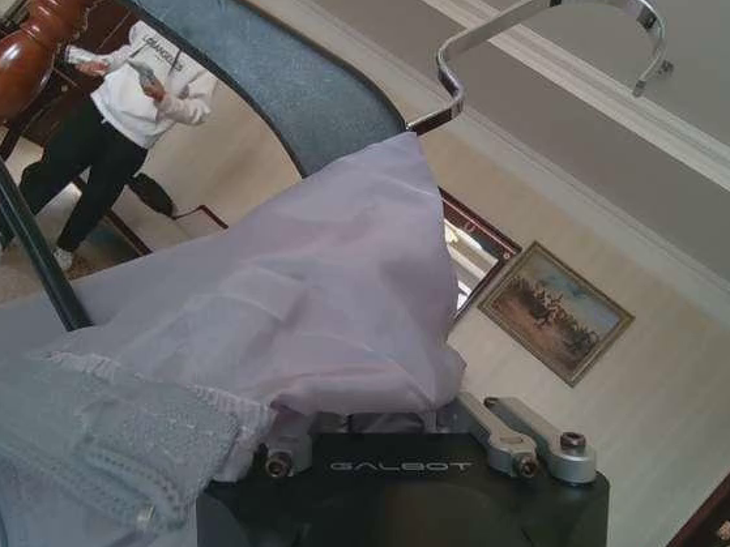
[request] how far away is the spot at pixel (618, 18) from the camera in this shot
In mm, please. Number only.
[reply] 2188
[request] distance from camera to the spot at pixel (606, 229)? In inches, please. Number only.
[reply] 138.0
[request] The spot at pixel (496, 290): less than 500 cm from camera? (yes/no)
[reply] yes
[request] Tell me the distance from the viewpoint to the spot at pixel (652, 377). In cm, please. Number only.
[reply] 328.7
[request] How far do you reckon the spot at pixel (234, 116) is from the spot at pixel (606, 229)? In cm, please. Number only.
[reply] 303.7
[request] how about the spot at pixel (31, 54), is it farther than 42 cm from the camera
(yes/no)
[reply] yes
